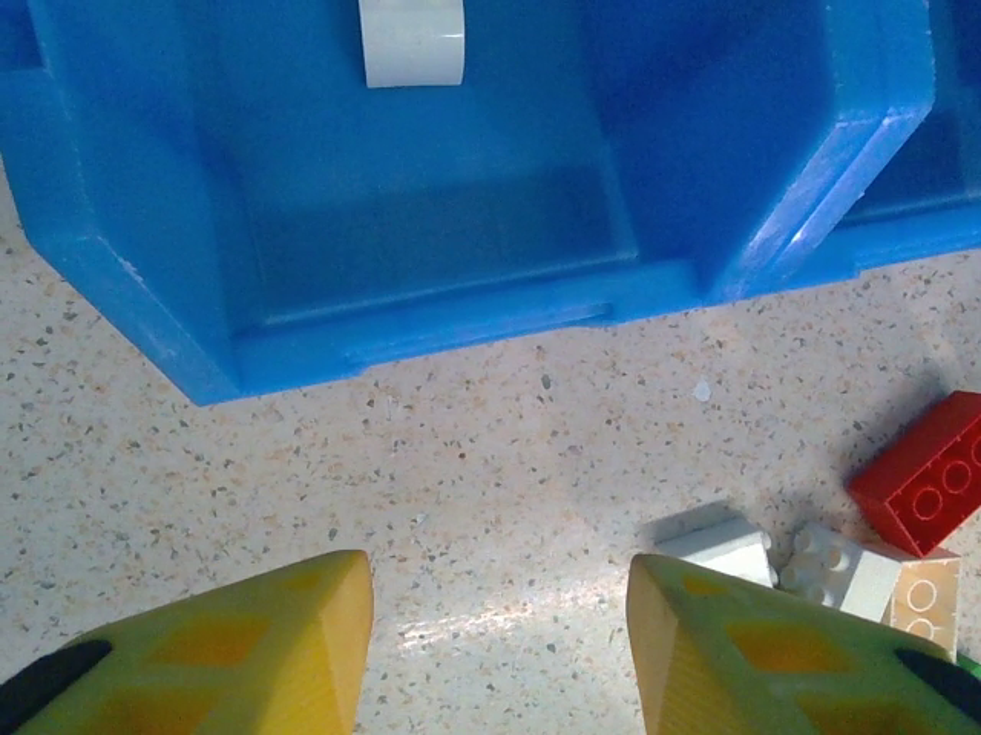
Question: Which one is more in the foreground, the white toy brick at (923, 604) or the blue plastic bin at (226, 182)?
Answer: The blue plastic bin.

